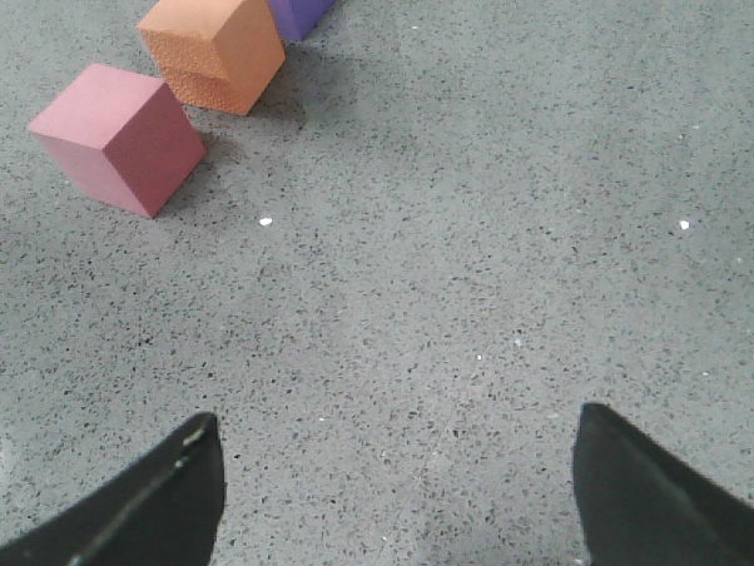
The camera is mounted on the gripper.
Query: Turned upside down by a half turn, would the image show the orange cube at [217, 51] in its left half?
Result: No.
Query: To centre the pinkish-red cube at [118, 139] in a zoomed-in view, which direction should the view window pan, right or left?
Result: Left.
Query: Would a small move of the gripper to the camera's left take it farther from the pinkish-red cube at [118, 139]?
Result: No.
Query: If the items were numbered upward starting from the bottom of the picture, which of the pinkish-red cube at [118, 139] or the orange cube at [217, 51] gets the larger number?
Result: The orange cube.
